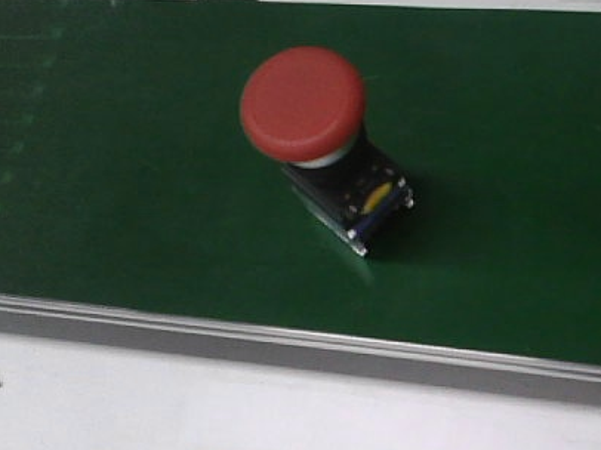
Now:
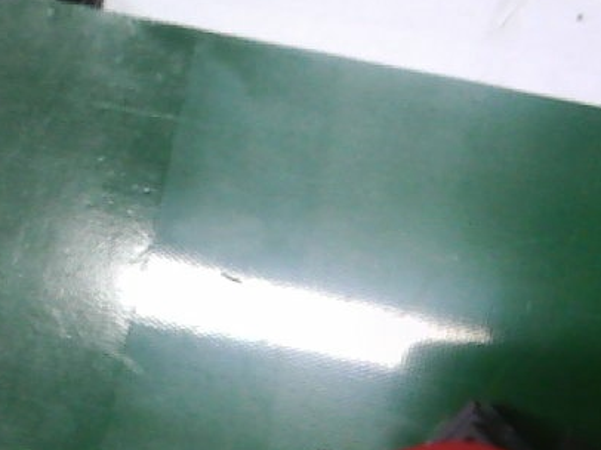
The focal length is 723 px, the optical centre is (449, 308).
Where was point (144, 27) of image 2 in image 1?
[318, 8]
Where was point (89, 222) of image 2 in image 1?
hidden
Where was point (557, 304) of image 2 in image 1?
[566, 115]
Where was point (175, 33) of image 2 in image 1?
[335, 8]
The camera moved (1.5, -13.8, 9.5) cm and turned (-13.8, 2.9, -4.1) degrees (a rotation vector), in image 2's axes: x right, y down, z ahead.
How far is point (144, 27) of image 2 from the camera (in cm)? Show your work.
In image 1: (318, 8)
Lens distortion: small
Without the rotation = (318, 8) rotated by (13.8, -2.9, 4.1) degrees = (289, -241)
Disparity in y = -241 - 27 = -268 px
Pixels from centre = -241 - 308 = -549 px
Depth = (focal length * move down - pixels from centre * move ahead) / disparity = (723 * (-13.8) - (-549) * 9.5) / (-268) = (-9977.4 - (-5215.5)) / (-268) = -4761.9 / (-268) = 17.8 cm
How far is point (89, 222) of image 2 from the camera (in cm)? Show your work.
In image 1: hidden, so can't triangulate
Depth by eye ≈ 17.7 cm
